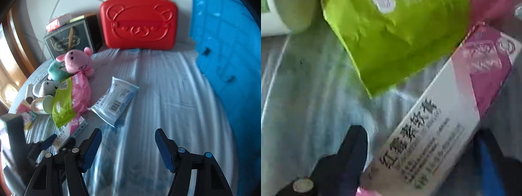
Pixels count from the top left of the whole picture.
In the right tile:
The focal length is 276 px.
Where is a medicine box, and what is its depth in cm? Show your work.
Pixel: (445, 117)
Edge pixels: (412, 107), (466, 147)
Apparent size = sqrt((466 - 412)^2 + (147 - 107)^2) = 67 px
True size ≈ 2.8 cm
Depth = focal length * true size / apparent size = 276 * 2.8 / 67 = 11.5 cm
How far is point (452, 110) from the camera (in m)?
0.114
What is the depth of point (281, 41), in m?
0.154
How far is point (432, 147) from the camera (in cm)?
10.6
